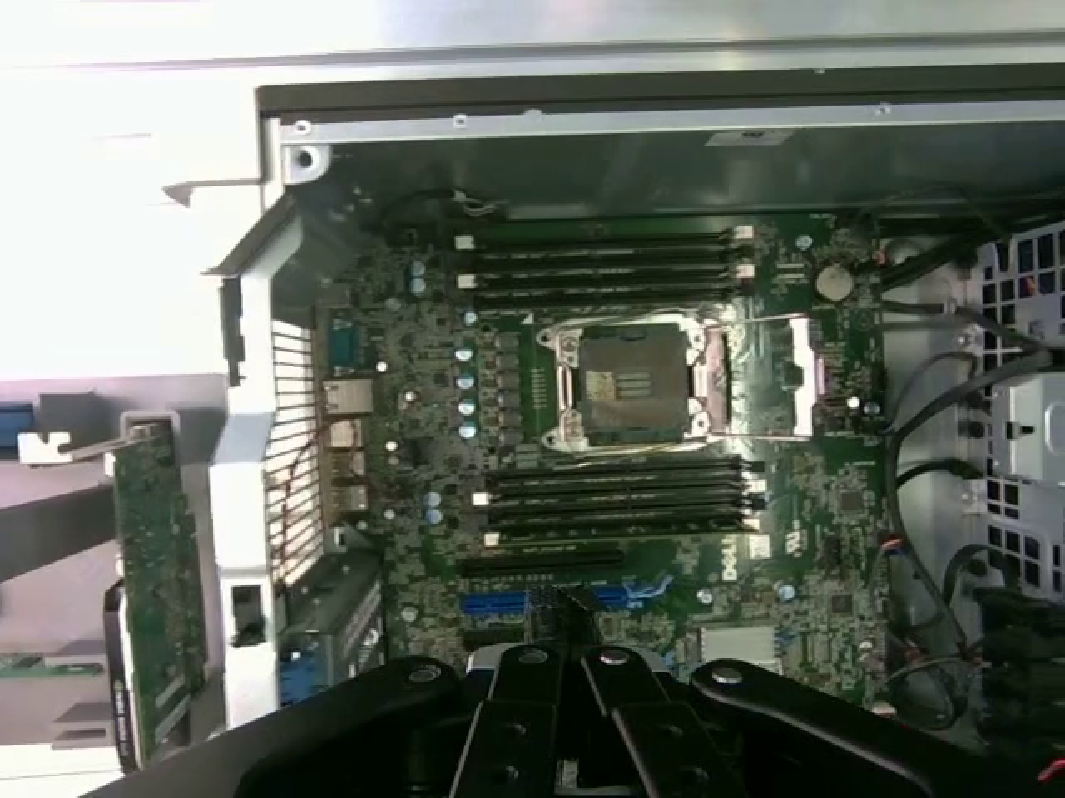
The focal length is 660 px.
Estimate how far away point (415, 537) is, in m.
0.359
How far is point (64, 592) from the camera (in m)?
0.362
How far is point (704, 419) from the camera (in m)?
0.356
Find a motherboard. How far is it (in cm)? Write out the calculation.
Position in the image: (623, 408)
Edges: (327, 466), (881, 459)
Size in pixels = √((881 - 327)² + (466 - 459)²) = 554 px
Actual size ≈ 30.3 cm
Distance from the camera = focal length × actual size / size in pixels = 660 × 30.3 / 554 = 36.1 cm
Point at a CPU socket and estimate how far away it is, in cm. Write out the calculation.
Position in the image: (641, 378)
Edges: (557, 388), (726, 375)
Size in pixels = √((726 - 557)² + (388 - 375)²) = 169 px
Actual size ≈ 9.3 cm
Distance from the camera = focal length × actual size / size in pixels = 660 × 9.3 / 169 = 36.3 cm
